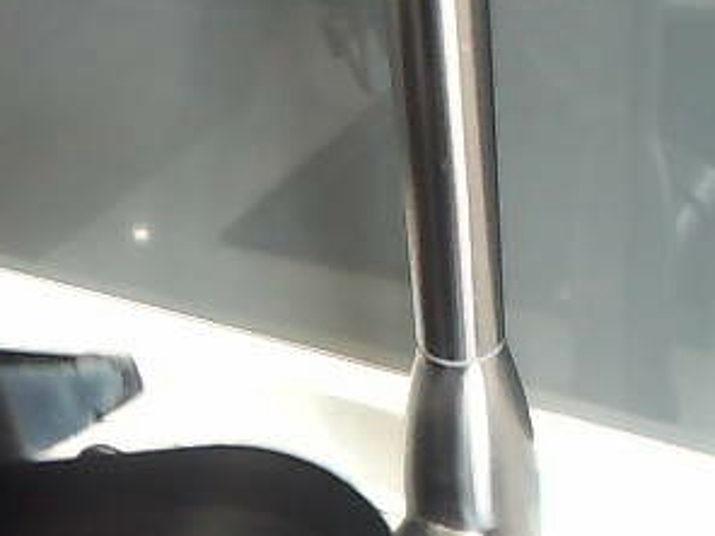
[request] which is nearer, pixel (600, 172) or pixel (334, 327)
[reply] Pixel (600, 172).
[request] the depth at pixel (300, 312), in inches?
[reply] 16.9 inches.
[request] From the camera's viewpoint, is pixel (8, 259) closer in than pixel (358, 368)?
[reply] Nope.
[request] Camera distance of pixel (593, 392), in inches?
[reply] 14.9 inches.
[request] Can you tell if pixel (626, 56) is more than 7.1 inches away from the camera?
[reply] Yep.
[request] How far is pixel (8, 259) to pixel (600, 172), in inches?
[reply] 11.3 inches.
